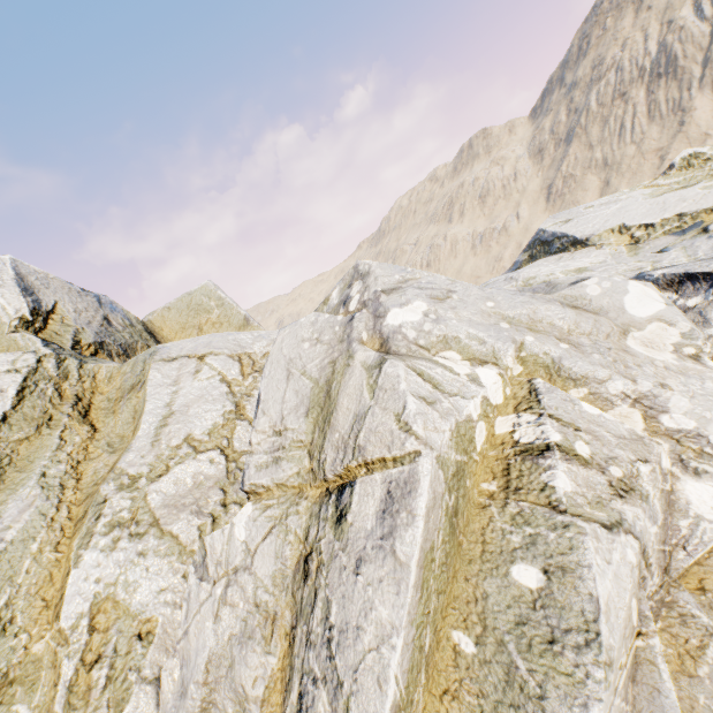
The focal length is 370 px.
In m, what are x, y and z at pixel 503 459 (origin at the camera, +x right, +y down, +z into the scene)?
(1.79, 1.24, 4.44)

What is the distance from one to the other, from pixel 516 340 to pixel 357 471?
2.81 m

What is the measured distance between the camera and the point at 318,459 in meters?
5.36

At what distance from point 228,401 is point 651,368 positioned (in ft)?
25.1

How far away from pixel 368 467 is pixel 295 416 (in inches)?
79.0

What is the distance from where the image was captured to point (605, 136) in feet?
172

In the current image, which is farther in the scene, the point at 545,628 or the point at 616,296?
the point at 616,296

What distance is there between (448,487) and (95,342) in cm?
1059

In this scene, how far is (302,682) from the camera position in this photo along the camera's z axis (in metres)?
3.99

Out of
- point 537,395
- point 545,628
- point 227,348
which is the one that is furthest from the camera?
point 227,348

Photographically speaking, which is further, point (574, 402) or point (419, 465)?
point (574, 402)

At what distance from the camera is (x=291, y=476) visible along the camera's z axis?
5677 mm

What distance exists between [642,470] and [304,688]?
422 centimetres

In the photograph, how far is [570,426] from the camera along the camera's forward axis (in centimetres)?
416

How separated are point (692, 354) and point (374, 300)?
438 centimetres

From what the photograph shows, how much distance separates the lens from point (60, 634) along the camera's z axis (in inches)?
221

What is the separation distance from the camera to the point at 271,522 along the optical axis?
539 centimetres

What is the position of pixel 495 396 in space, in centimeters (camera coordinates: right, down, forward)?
(180, 52, 473)

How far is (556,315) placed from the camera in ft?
17.4

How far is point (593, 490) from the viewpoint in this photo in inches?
147

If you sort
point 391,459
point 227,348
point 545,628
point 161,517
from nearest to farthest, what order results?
point 545,628 → point 391,459 → point 161,517 → point 227,348

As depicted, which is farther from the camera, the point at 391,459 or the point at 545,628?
the point at 391,459

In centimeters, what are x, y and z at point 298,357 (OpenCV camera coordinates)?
(-102, 2, 655)
